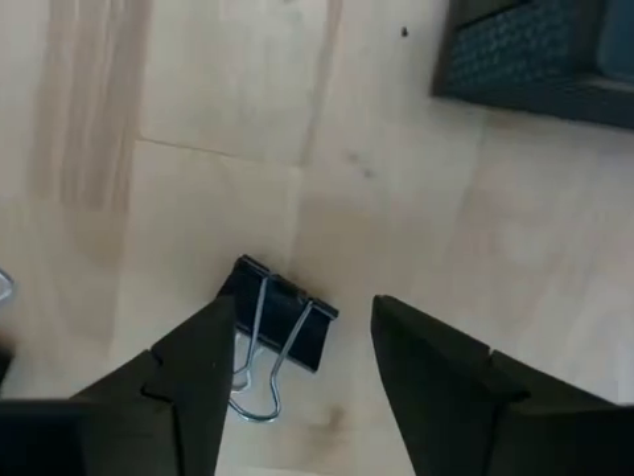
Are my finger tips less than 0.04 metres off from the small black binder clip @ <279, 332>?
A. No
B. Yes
B.

